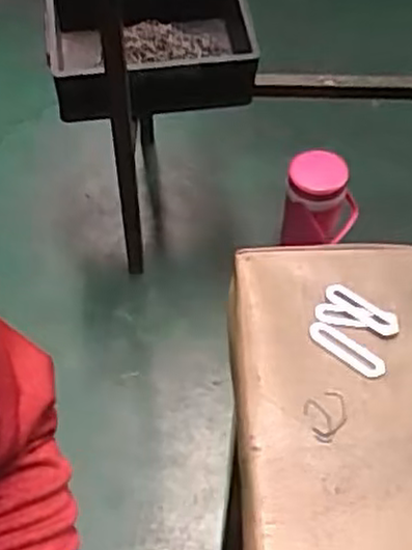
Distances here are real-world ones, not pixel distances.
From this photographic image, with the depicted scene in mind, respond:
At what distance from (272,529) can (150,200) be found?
126.5cm

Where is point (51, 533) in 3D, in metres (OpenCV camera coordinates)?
(-0.065, 0.109, 0.317)

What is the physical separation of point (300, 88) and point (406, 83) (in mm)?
185

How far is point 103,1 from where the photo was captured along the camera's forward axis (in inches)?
52.30

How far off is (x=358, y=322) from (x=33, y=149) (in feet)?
4.76

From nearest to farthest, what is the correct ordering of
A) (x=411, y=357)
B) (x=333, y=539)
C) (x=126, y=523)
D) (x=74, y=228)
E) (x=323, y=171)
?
(x=333, y=539)
(x=411, y=357)
(x=126, y=523)
(x=323, y=171)
(x=74, y=228)

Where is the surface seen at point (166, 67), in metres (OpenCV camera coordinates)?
(-0.065, -0.337, 1.233)

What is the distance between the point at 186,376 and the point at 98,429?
0.19 metres

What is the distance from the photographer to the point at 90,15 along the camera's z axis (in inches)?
53.30

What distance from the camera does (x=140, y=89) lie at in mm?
1245

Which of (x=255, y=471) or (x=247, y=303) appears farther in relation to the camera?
(x=247, y=303)

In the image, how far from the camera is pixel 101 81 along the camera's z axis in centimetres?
121.0

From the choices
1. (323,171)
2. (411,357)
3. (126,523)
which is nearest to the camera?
(411,357)

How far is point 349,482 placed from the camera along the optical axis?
0.46m

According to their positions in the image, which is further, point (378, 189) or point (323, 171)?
point (378, 189)

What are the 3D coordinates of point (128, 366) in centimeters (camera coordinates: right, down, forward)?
(-14.8, 17.3, 142.8)

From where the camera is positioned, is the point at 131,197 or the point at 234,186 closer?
the point at 131,197

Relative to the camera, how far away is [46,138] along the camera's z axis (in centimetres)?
182.2

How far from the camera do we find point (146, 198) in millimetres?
1641

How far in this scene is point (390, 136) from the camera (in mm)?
1700

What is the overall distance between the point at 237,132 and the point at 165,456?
791mm

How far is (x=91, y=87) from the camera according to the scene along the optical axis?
1216mm

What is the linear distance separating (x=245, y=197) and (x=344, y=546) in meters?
1.30
